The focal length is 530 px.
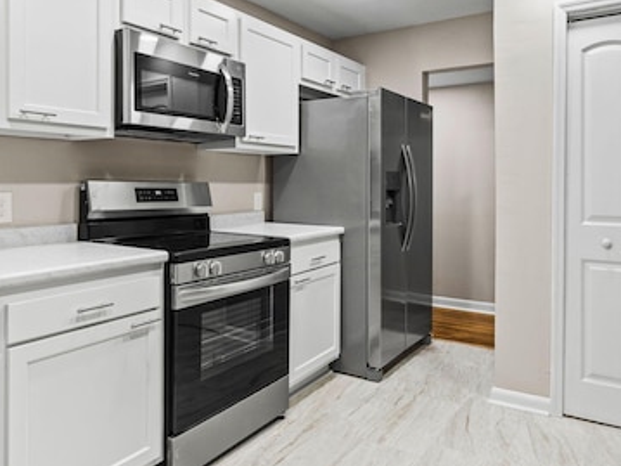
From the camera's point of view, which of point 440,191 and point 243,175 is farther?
point 440,191

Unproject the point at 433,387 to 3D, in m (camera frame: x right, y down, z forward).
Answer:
(0.75, 0.93, 3.29)

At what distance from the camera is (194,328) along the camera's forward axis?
2219 mm

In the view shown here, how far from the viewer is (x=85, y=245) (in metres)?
2.34

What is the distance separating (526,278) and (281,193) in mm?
1716

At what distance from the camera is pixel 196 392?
2.25 metres

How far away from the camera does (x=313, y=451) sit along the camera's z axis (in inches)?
98.9

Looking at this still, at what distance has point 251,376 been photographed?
2.56 meters

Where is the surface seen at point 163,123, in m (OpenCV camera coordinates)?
(-0.69, -0.52, 2.45)

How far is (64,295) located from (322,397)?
5.86 ft

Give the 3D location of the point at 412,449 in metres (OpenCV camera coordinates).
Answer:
(0.48, 1.00, 2.54)

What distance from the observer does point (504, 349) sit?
301 cm

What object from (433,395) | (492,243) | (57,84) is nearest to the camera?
(57,84)

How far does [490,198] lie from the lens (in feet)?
16.6

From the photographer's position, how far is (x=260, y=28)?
122 inches

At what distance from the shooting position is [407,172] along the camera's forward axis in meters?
3.59

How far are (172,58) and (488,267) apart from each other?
3.78 meters

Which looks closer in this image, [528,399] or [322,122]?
[528,399]

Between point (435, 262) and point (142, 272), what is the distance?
12.9 feet

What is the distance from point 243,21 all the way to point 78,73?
1140mm

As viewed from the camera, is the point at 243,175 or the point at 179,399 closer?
the point at 179,399

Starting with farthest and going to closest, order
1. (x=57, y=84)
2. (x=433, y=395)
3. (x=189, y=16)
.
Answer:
1. (x=433, y=395)
2. (x=189, y=16)
3. (x=57, y=84)

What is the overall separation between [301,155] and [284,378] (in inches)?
59.9
